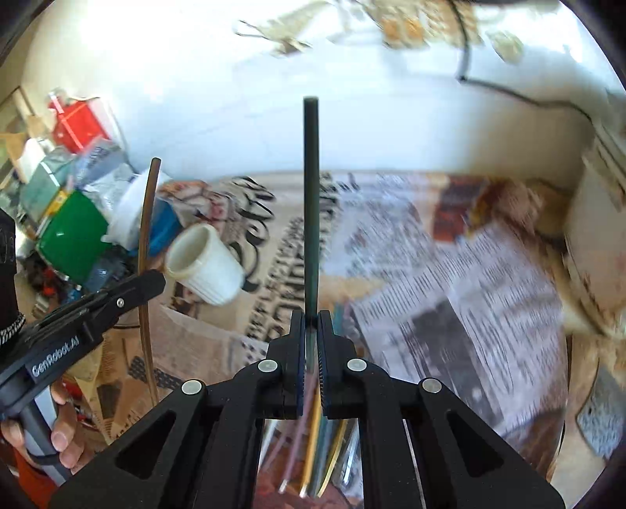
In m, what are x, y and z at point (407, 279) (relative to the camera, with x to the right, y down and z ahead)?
(0.125, 0.026, 0.279)

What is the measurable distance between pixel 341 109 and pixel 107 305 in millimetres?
342

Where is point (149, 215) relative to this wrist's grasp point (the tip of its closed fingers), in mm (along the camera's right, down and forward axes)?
(-113, -67, 16)

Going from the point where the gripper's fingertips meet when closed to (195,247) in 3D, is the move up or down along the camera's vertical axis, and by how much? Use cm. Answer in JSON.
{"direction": "up", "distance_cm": 5.3}

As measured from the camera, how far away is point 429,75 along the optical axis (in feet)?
0.676

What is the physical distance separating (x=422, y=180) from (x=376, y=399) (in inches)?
12.84

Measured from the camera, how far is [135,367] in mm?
321

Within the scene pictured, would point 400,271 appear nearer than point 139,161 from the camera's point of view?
Yes

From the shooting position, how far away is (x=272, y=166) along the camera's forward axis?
410mm

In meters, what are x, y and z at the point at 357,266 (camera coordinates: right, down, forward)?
(0.067, 0.010, 0.314)

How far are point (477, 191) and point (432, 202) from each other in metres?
0.082

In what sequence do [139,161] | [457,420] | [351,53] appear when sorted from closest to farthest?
[457,420] → [351,53] → [139,161]

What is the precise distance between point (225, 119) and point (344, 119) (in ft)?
0.645

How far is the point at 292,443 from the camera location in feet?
0.671

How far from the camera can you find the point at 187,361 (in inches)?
11.92

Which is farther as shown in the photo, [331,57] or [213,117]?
[213,117]

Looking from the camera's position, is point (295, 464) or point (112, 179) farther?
point (112, 179)

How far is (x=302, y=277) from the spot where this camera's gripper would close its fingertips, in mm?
201

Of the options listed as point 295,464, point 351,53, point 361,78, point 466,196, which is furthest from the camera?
point 466,196

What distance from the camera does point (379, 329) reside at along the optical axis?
0.255 meters

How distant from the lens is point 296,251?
36.2cm

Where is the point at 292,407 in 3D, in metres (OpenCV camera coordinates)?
(-0.004, 0.047, 0.066)

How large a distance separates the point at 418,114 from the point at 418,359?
305 millimetres

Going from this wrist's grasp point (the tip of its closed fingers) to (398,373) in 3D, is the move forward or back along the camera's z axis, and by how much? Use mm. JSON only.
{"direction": "forward", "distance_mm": 89}

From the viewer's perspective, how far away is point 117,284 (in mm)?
116

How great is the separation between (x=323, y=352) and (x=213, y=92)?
39.9 cm

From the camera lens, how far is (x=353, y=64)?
0.744 ft
